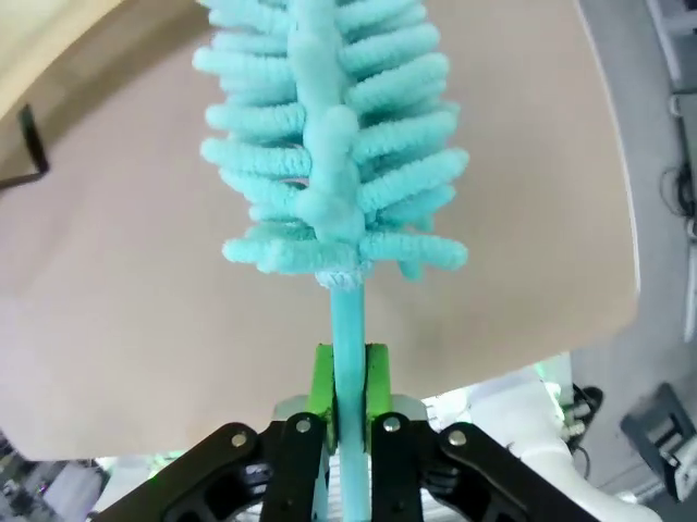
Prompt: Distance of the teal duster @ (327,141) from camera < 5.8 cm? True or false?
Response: False.

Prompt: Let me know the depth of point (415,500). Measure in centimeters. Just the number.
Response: 7.6

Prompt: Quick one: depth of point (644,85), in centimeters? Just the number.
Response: 101.3

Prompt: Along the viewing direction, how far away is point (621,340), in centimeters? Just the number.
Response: 134.1

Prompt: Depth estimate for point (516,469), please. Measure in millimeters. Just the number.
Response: 82

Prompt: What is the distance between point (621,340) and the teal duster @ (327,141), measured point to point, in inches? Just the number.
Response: 67.7

